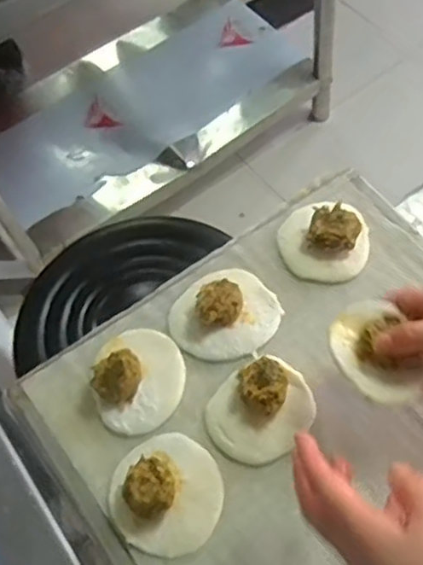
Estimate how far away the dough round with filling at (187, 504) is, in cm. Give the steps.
Edge pixels: (169, 432), (169, 558)
True size ≈ 9.9 cm
Size in pixels = 558 - 432 = 126 px
Focal length ≈ 670 px
Distance from the camera = focal length · true size / size in pixels = 670 · 9.9 / 126 = 52.6 cm
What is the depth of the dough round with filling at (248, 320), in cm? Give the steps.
Edge pixels: (168, 314), (284, 314)
True size ≈ 10.4 cm
Size in pixels = 284 - 168 = 116 px
Distance from the camera = focal length · true size / size in pixels = 670 · 10.4 / 116 = 60.1 cm
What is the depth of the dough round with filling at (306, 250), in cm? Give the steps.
Edge pixels: (276, 242), (369, 242)
True size ≈ 8.8 cm
Size in pixels = 369 - 276 = 93 px
Distance from the camera = focal length · true size / size in pixels = 670 · 8.8 / 93 = 63.4 cm
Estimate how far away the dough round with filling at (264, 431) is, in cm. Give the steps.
Edge pixels: (297, 370), (226, 455)
True size ≈ 9.1 cm
Size in pixels = √((297 - 226)² + (455 - 370)²) = 111 px
Distance from the camera = focal length · true size / size in pixels = 670 · 9.1 / 111 = 54.9 cm
